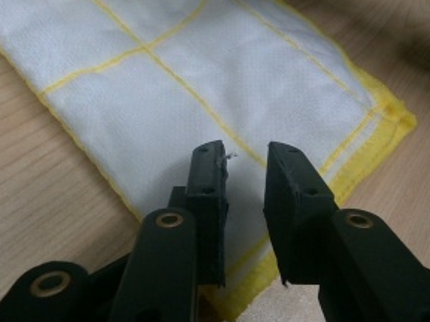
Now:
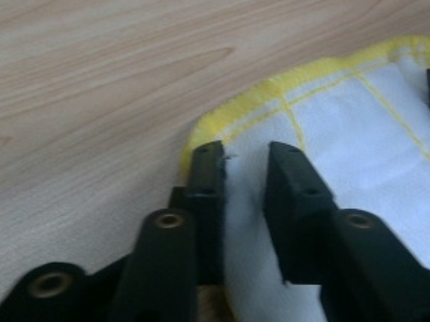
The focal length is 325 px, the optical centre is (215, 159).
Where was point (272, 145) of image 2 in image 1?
on the gripper
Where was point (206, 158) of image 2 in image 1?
on the gripper
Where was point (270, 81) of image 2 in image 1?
out of view
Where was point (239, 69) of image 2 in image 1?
out of view
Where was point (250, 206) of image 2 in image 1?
moved
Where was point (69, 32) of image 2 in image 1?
out of view
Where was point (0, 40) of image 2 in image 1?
out of view
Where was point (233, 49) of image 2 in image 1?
out of view
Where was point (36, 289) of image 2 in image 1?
on the gripper
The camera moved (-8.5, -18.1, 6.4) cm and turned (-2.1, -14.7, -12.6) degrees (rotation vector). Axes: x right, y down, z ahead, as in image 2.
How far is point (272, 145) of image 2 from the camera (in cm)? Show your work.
Match in image 1: it moves with the camera, so can't triangulate
Depth ≈ 9.6 cm
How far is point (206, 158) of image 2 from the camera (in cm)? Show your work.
Match in image 1: it moves with the camera, so can't triangulate
Depth ≈ 9.0 cm
